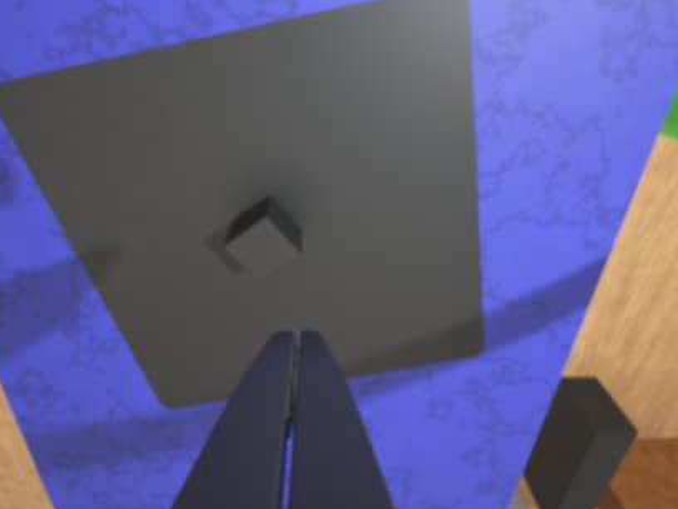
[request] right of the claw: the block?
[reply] Nope.
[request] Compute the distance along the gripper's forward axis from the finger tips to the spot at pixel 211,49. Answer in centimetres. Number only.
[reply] 25.4
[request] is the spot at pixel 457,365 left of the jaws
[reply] Nope.
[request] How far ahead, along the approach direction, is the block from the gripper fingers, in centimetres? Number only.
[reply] 20.4
